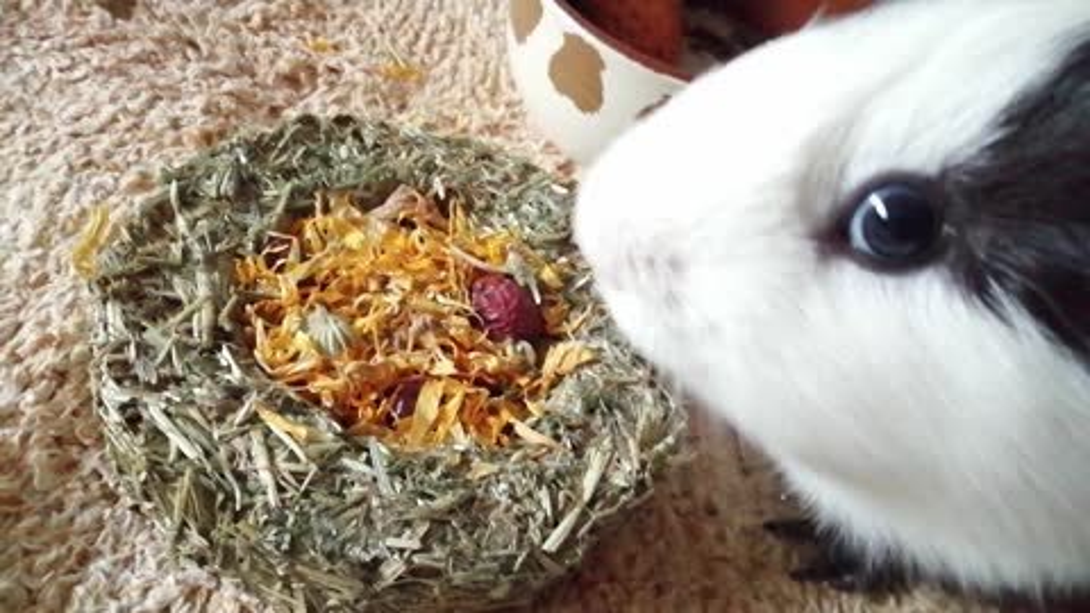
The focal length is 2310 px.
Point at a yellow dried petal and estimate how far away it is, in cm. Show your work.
Location: (425, 412)
Edges: (414, 446), (437, 380)
Size in the image = sqrt((437 - 414)^2 + (446 - 380)^2) = 70 px
Real size ≈ 1.2 cm
Depth = focal length * real size / size in the image = 2310 * 1.2 / 70 = 39.6 cm
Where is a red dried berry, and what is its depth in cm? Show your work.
Location: (507, 309)
Edges: (473, 282), (539, 334)
Size in the image = sqrt((539 - 473)^2 + (334 - 282)^2) = 84 px
Real size ≈ 1.5 cm
Depth = focal length * real size / size in the image = 2310 * 1.5 / 84 = 41.2 cm
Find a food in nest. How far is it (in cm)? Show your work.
Location: (409, 318)
Edges: (237, 278), (591, 359)
Size in the image = sqrt((591 - 237)^2 + (359 - 278)^2) = 363 px
Real size ≈ 6.4 cm
Depth = focal length * real size / size in the image = 2310 * 6.4 / 363 = 40.7 cm
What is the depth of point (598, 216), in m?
0.325
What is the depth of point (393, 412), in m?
0.397
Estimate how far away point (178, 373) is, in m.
0.390
